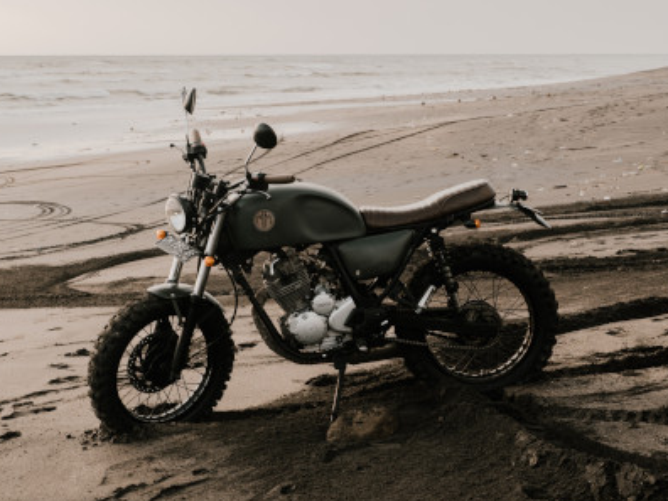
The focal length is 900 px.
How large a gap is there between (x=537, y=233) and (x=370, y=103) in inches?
754

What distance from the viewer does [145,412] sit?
4.31 meters

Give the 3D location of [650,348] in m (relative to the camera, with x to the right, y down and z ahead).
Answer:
(1.64, 0.51, 4.67)

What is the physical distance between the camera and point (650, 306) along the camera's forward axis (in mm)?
5414

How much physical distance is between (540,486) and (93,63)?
6793 cm

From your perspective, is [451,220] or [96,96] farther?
[96,96]

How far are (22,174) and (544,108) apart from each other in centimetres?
970

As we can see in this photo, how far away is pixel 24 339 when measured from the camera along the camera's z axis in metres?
5.82

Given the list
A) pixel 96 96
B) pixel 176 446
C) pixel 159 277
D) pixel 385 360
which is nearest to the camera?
pixel 176 446

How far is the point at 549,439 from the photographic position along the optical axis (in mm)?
3618

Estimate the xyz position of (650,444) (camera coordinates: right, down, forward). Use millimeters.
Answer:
(1224, 751, 3473)

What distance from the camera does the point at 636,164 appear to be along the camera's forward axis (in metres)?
11.0

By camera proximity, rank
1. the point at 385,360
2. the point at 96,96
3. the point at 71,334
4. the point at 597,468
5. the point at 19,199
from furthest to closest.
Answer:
1. the point at 96,96
2. the point at 19,199
3. the point at 71,334
4. the point at 385,360
5. the point at 597,468

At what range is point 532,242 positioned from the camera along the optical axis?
297 inches

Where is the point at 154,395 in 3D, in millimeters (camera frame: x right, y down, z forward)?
(-949, 766, 4747)

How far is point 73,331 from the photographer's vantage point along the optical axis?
19.5 feet

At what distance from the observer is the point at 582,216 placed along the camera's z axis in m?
8.45

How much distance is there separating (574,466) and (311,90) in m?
34.2

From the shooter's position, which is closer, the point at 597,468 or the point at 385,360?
the point at 597,468

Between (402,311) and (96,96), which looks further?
(96,96)

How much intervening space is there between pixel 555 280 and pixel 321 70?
171ft

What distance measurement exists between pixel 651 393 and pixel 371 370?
4.84 feet

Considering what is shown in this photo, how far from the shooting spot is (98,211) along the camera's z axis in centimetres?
1090
